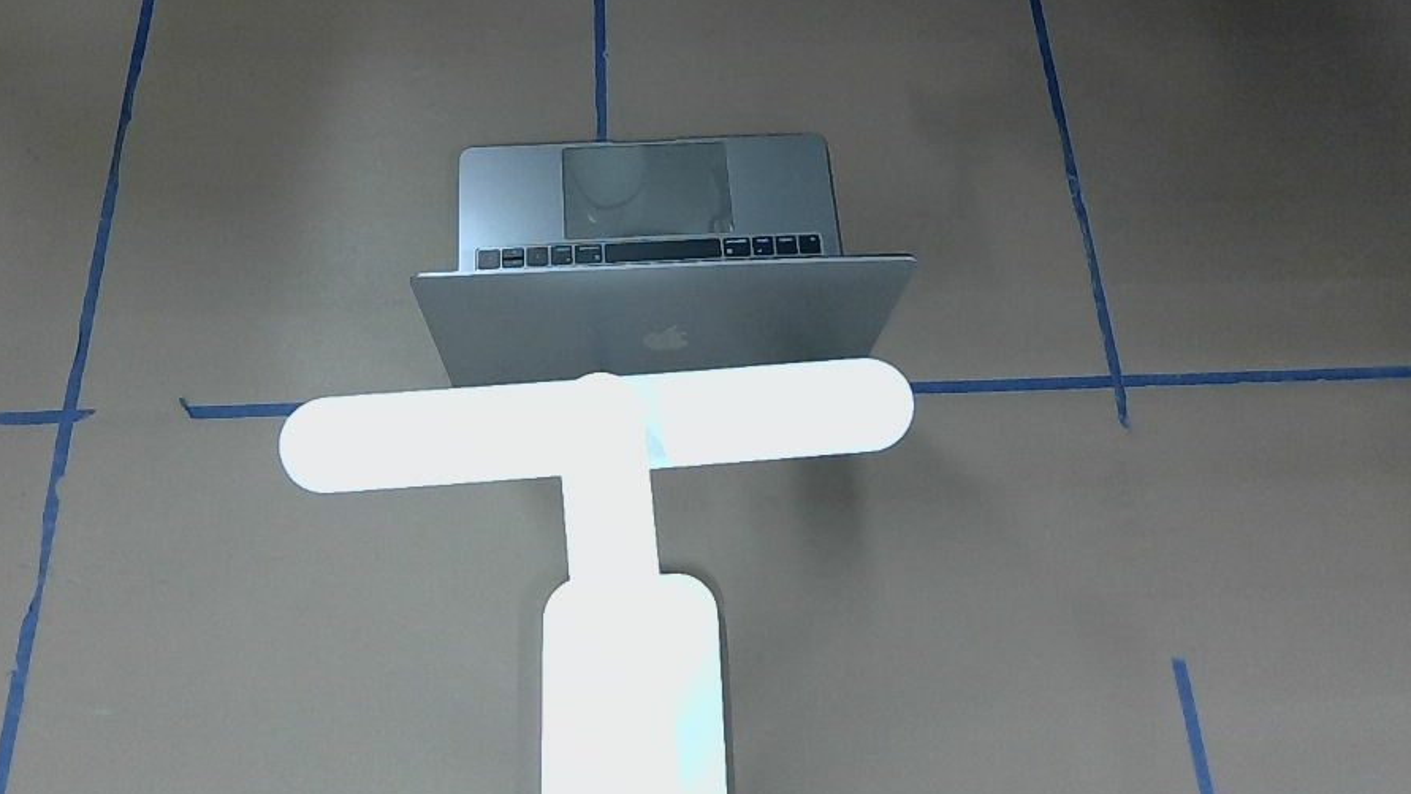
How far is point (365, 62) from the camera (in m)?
0.951
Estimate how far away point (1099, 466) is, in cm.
83.5
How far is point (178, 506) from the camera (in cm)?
78.8
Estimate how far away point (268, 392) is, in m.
0.822
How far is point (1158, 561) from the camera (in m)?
0.805
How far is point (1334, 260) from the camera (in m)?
0.915
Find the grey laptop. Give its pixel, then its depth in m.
(597, 254), 0.871 m
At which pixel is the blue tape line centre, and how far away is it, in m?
(600, 45), 0.965 m
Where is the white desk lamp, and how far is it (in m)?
(634, 707), 0.427 m
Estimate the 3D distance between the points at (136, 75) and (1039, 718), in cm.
87.3
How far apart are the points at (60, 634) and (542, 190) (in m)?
0.466
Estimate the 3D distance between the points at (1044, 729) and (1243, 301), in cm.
38.3
